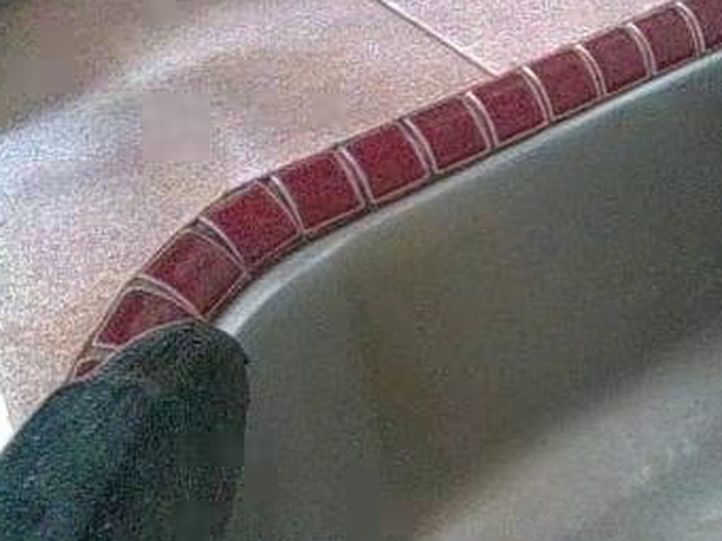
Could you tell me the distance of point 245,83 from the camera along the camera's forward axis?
0.281m

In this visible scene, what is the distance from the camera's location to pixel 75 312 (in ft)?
0.686

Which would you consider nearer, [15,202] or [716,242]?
[15,202]

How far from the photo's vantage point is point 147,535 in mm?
72

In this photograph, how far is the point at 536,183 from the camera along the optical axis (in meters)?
0.246

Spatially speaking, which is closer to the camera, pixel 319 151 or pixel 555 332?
pixel 319 151

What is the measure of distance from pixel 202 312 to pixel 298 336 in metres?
0.029

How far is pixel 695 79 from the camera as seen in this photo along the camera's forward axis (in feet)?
0.837

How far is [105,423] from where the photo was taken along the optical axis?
0.240 feet

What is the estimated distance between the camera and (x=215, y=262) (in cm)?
21.1

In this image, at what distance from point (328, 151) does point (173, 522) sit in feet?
0.534

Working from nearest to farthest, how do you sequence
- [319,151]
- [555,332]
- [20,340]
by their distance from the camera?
[20,340] < [319,151] < [555,332]

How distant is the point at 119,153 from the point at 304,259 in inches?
2.98

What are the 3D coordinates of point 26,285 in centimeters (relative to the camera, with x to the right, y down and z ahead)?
(-8.1, 0.4, 22.2)

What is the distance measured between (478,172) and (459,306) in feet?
0.137

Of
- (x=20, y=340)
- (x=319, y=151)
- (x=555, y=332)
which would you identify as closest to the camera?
(x=20, y=340)

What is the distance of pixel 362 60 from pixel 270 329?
0.345ft

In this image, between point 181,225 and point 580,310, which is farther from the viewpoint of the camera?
point 580,310

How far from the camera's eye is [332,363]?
0.767 feet

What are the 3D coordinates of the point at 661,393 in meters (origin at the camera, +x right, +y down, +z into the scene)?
(0.115, 0.047, 0.312)

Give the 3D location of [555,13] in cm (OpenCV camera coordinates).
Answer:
(6.3, -8.4, 27.6)

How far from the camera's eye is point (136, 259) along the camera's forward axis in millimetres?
222

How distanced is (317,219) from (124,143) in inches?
3.05
